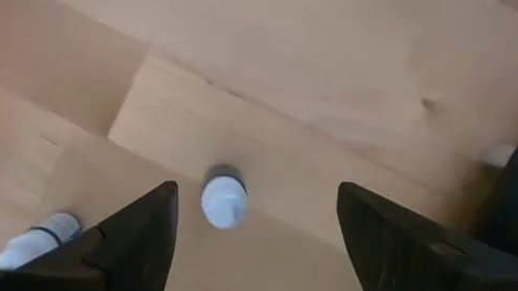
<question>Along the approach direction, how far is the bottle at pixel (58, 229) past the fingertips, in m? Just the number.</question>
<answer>0.029</answer>
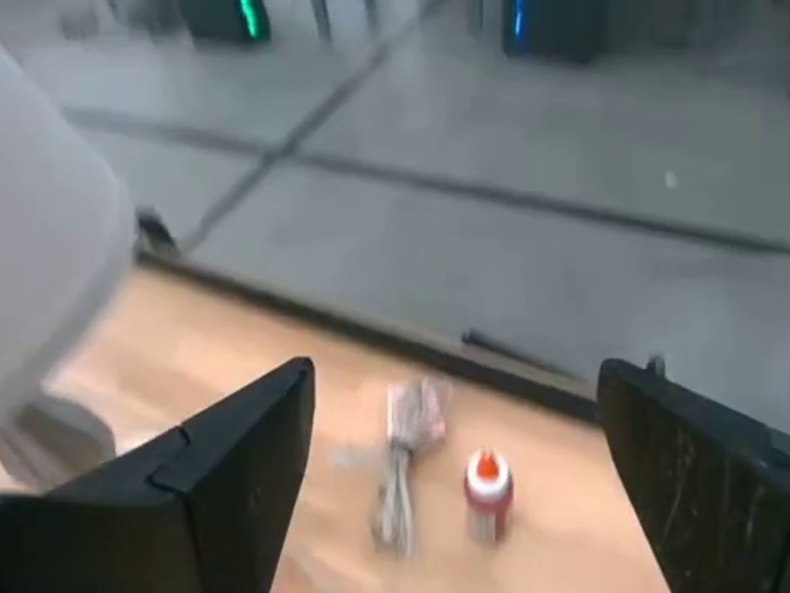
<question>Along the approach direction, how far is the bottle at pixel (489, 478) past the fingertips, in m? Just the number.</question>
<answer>0.195</answer>
